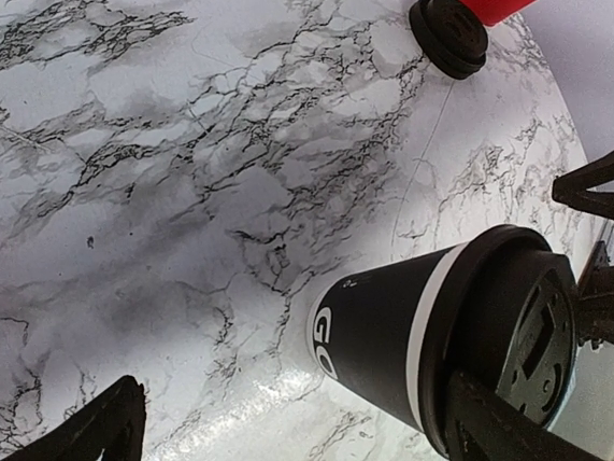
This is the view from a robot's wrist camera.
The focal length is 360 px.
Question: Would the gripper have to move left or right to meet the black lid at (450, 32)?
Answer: right

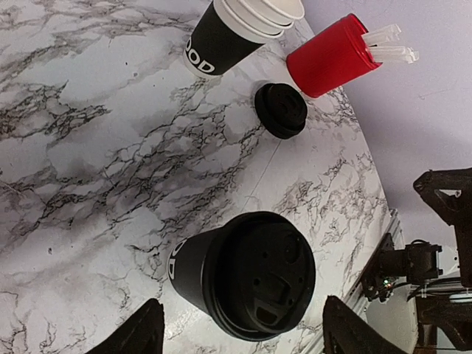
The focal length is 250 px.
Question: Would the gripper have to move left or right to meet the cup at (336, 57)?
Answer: right

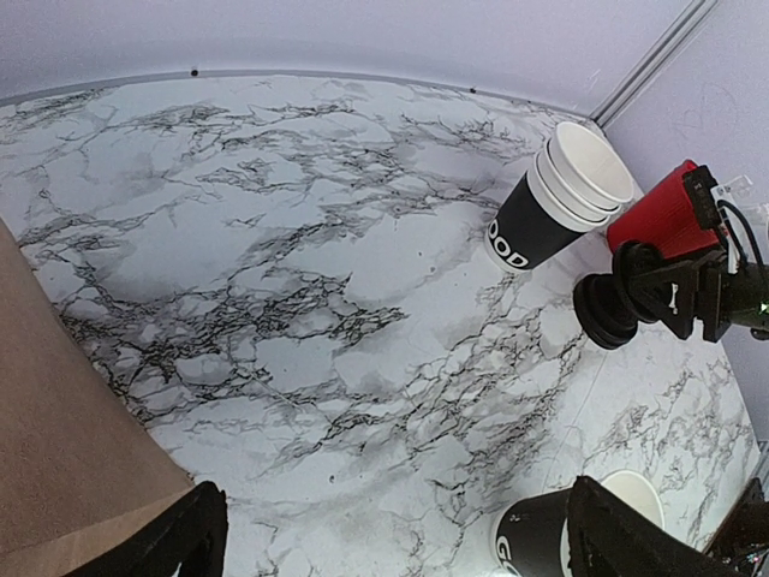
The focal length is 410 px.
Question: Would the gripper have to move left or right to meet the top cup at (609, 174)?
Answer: right

